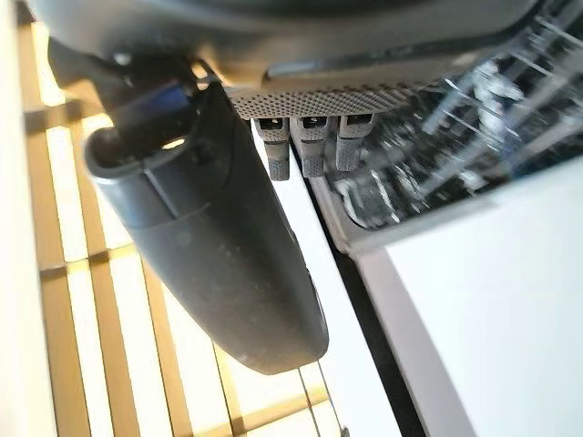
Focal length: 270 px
> Am I right that pixel <323, 334> is closer to the camera than pixel <226, 332>, or not? (Y/N)
N
> Quick check: how far is pixel <264, 215> from pixel <291, 341>? A rough figure will do.
approx. 0.05 m
> Give me the range from the camera to pixel <148, 199>. A rough figure will do.
approx. 0.05 m
> How far does the camera sit from pixel <400, 102>? A rough figure will do.
approx. 0.08 m
> Check which of pixel <291, 341> and pixel <264, 215> is farther from the camera.
pixel <291, 341>
> I'd like the distance from the camera to pixel <186, 301>. A rough figure will do.
approx. 0.07 m
> what's the real distance pixel <148, 199> to pixel <323, 334>
A rough figure will do.
approx. 0.07 m
